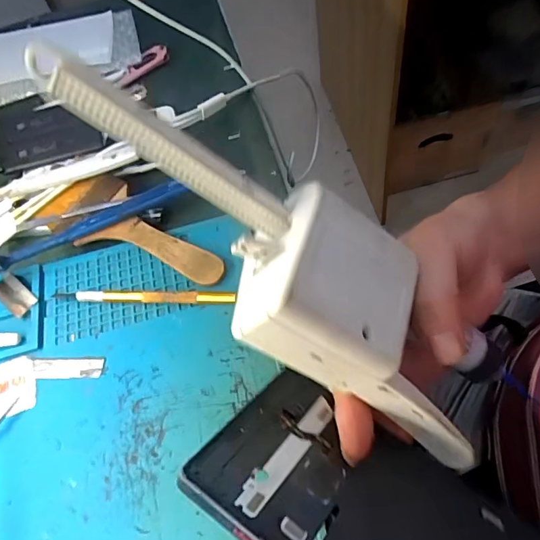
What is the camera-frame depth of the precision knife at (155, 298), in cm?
33.4
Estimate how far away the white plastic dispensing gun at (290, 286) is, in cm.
18.5
